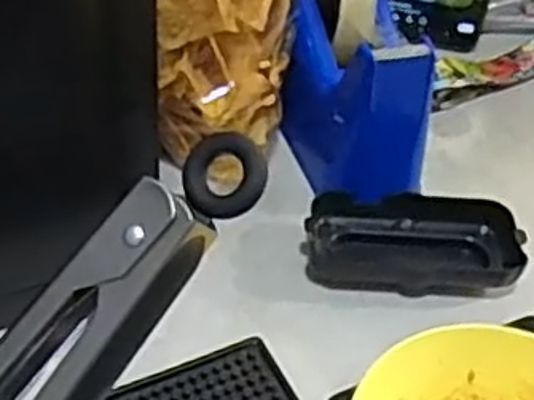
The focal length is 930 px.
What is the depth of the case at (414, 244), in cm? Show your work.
Edge pixels: (302, 246), (524, 244)
Actual size: about 12.1 cm
Apparent size = sqrt((524 - 302)^2 + (246 - 244)^2) = 222 px
Depth = focal length * actual size / apparent size = 930 * 12.1 / 222 = 50.7 cm
